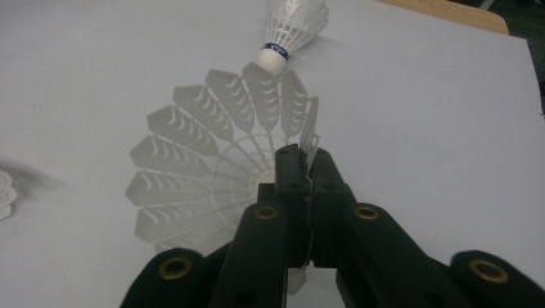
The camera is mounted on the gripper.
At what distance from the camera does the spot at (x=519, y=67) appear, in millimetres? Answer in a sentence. The z-distance from the camera to the spot at (x=519, y=67) is 297 millimeters.
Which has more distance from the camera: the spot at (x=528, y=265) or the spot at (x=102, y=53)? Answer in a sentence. Of the spot at (x=102, y=53) and the spot at (x=528, y=265), the one sitting further away is the spot at (x=102, y=53).
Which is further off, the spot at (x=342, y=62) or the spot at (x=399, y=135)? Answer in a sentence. Of the spot at (x=342, y=62) and the spot at (x=399, y=135), the one sitting further away is the spot at (x=342, y=62).
